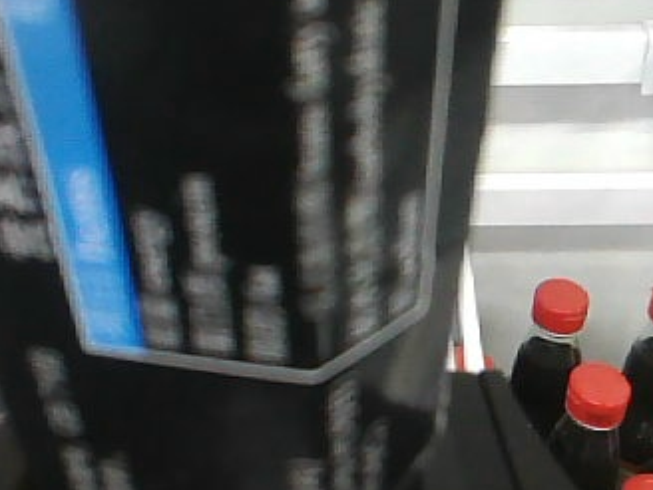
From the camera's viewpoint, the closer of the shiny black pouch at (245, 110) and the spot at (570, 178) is the shiny black pouch at (245, 110).
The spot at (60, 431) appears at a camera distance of 0.063 metres.
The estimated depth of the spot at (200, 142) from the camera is 0.050 metres.
